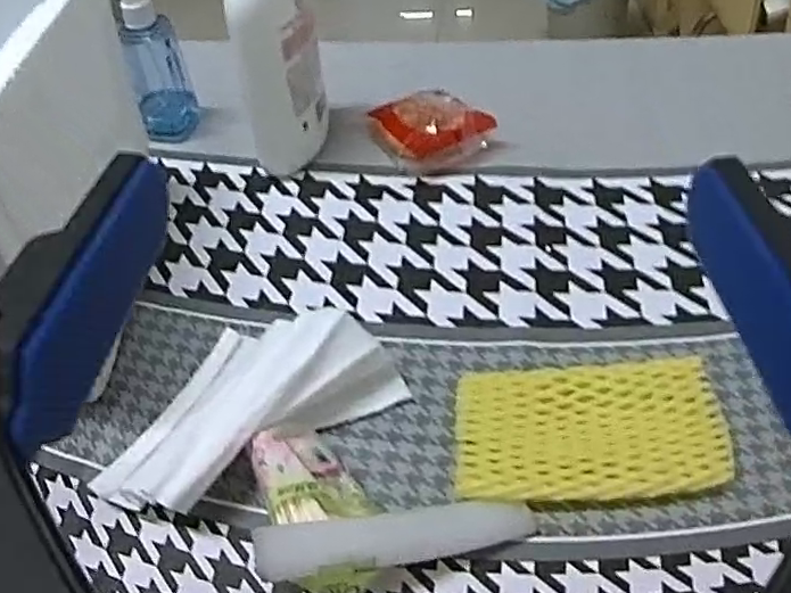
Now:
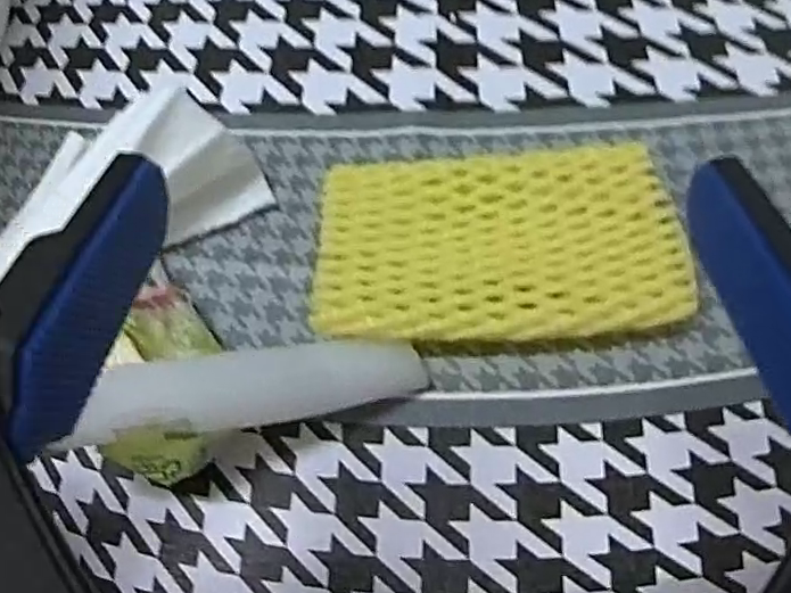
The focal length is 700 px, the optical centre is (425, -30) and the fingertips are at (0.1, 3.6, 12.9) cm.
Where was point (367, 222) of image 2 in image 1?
[493, 416]
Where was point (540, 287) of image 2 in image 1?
[621, 463]
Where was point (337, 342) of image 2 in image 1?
[469, 502]
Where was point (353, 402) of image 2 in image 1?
[480, 545]
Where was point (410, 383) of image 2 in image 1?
[522, 530]
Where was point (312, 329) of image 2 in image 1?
[447, 493]
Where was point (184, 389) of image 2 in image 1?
[365, 538]
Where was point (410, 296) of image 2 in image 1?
[527, 470]
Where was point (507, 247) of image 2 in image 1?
[596, 434]
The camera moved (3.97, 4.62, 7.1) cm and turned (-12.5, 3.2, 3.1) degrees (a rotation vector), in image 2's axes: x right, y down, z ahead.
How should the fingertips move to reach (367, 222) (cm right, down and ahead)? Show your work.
Match in image 1: (493, 416)
Lens distortion: too large to triangulate
Estimated depth ≈ 20.7 cm
Right of the camera ≈ -1.8 cm
Down from the camera ≈ 7.8 cm
From the fingertips = (right, down, depth) - fingertips = (-1.8, 7.8, 20.7) - (0.1, 3.6, 12.9) = (-1.9, 4.2, 7.8) cm
Between the fingers? no
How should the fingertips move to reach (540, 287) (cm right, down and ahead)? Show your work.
Match in image 1: (621, 463)
Lens distortion: too large to triangulate
Estimated depth ≈ 18.6 cm
Right of the camera ≈ 3.3 cm
Down from the camera ≈ 9.2 cm
From the fingertips = (right, down, depth) - fingertips = (3.3, 9.2, 18.6) - (0.1, 3.6, 12.9) = (3.2, 5.6, 5.7) cm
Between the fingers? no
